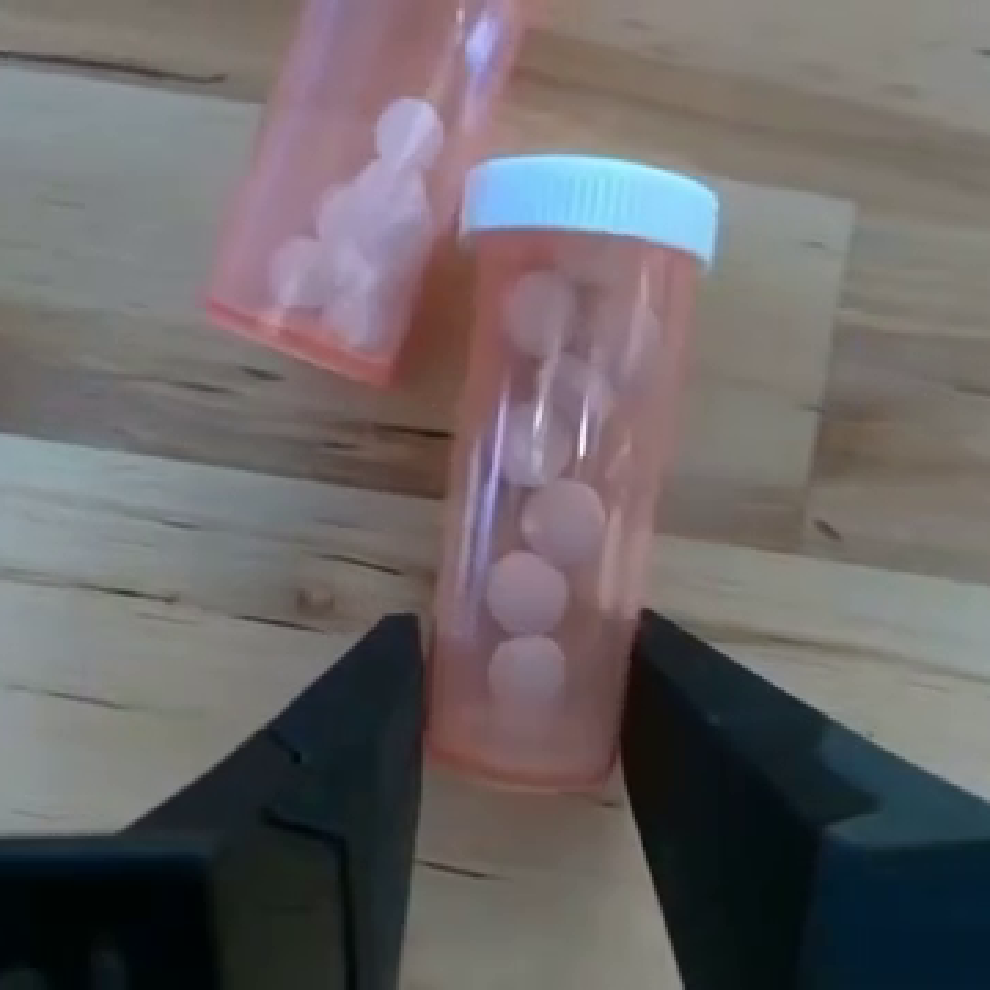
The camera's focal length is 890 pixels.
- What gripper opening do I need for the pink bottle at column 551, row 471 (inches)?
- Approximately 0.9 inches.
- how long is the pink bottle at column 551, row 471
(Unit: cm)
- Approximately 6.5 centimeters.
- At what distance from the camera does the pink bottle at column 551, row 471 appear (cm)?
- Approximately 9.4 centimeters.
